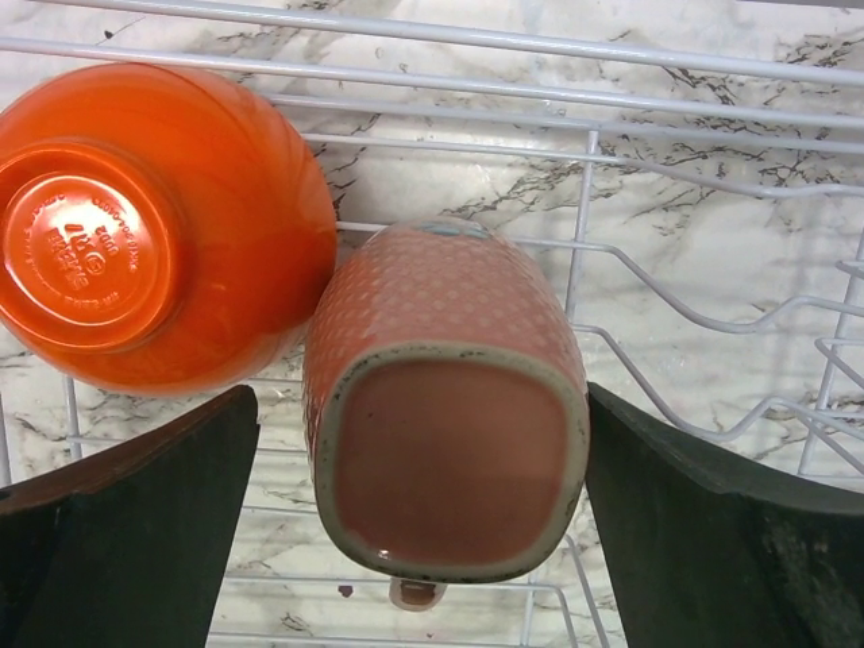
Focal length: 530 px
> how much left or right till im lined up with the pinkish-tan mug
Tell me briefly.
Roughly 0.8 centimeters right.
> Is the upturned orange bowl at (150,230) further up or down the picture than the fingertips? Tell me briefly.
In the picture, the upturned orange bowl at (150,230) appears further up.
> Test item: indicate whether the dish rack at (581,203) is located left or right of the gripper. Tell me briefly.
Going by the photo, right.
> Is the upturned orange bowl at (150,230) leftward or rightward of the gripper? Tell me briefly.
It's left for the upturned orange bowl.
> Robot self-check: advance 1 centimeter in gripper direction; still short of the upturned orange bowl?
yes
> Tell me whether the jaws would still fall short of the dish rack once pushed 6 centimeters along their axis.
yes
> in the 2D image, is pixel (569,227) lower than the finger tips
No.
